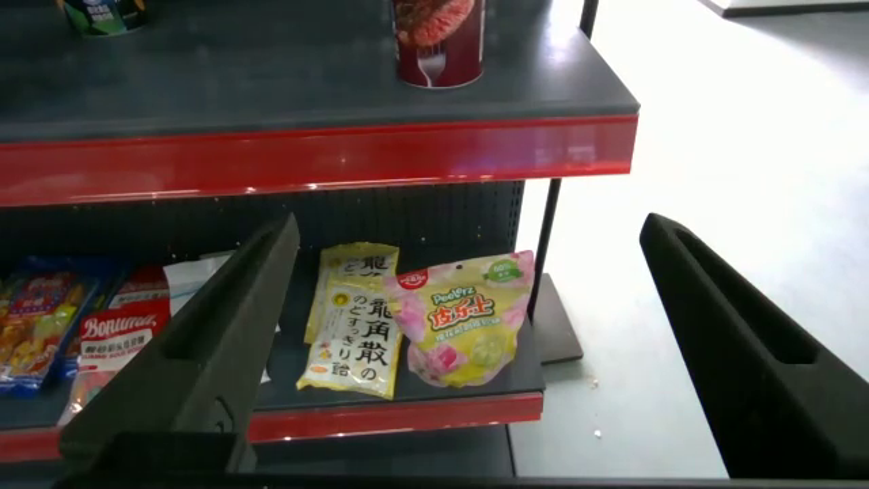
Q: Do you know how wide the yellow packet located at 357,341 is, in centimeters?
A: About 11.7 cm, judging by the image.
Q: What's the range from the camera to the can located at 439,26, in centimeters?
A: The depth is 29.3 cm.
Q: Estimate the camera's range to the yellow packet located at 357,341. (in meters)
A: Depth: 0.644 m.
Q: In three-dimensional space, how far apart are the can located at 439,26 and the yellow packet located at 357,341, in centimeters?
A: ~46.5 cm
